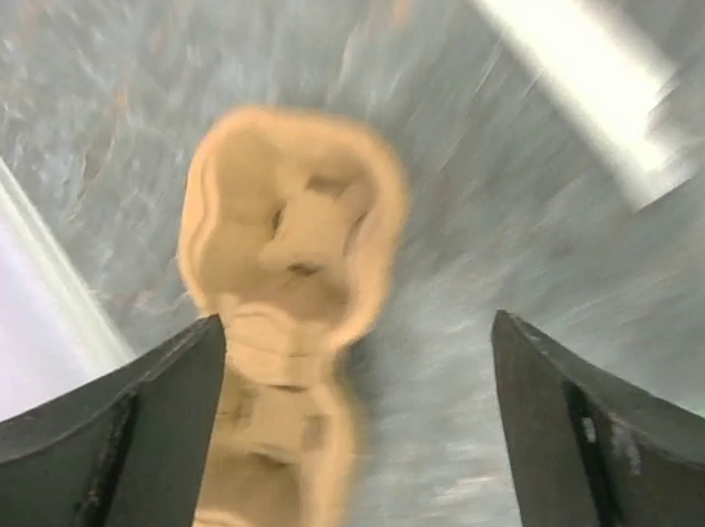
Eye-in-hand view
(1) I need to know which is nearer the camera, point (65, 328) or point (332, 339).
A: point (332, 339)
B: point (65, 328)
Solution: A
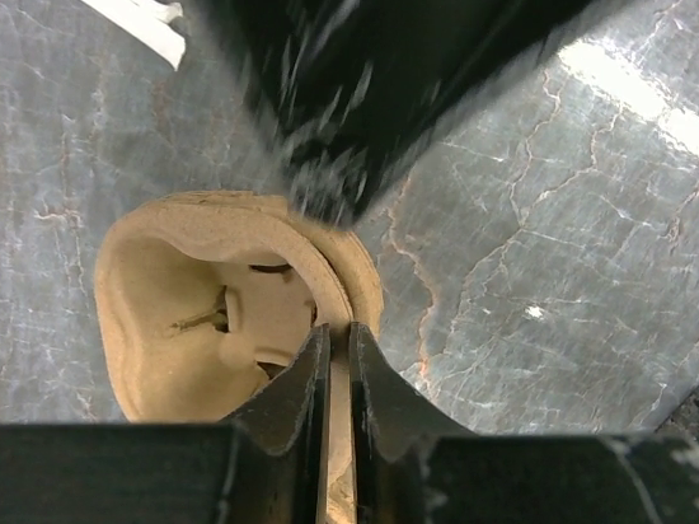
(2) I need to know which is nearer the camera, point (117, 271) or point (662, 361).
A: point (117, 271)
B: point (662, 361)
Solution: A
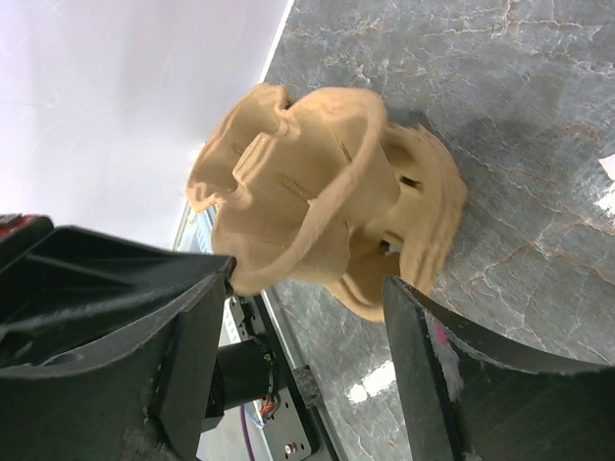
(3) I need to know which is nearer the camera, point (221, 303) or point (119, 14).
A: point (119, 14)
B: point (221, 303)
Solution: B
